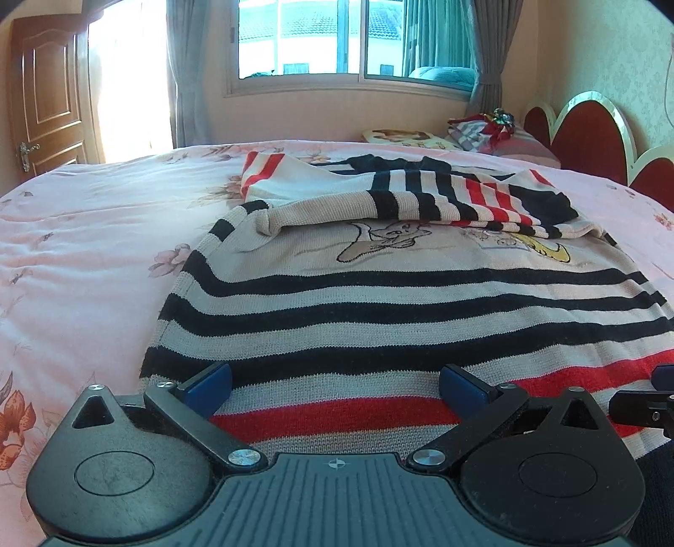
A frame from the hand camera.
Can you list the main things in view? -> Striped garment, bed, window, curtains, door, headboard, gripper
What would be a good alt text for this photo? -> A gripper points at a striped knit garment laid out in a bedroom.
Range to the point at (383,242)? Answer in a sentence. -> The camera is 9.7 inches from the point at (383,242).
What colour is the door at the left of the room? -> The door is brown.
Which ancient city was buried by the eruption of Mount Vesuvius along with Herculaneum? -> Pompeii was buried along with Herculaneum in AD 79.
Please determine how far apart the point at (247,49) and the pink floral bedspread at (92,235) are. Tell me briefly. -> Straight line: 80.5 inches.
